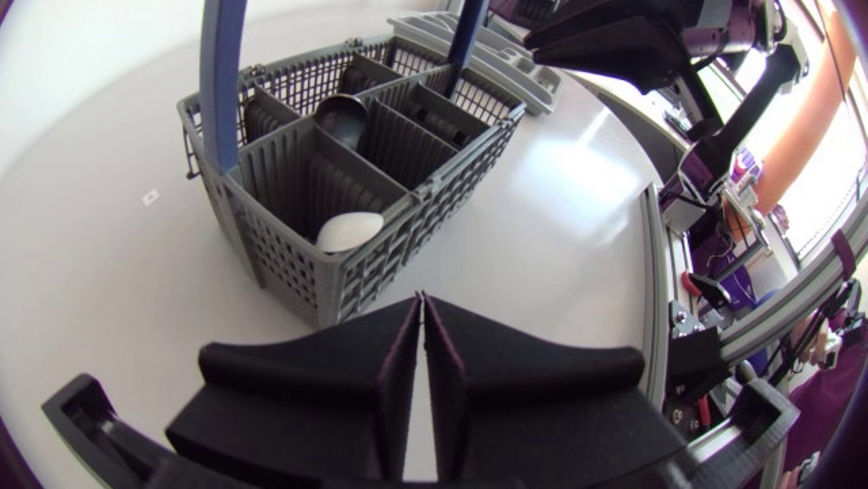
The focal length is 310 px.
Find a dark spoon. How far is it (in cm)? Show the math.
Location: (339, 117)
Endpoints: (332, 135), (356, 98)
Apparent size = √((356 - 332)² + (135 - 98)²) = 44 px
Physical size ≈ 2.4 cm
Depth = focal length × physical size / apparent size = 310 × 2.4 / 44 = 16.9 cm
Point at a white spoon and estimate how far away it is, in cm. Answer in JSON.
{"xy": [351, 230], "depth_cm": 11.5}
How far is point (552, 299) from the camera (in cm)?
26.9
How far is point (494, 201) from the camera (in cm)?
32.9
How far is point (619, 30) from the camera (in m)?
0.121
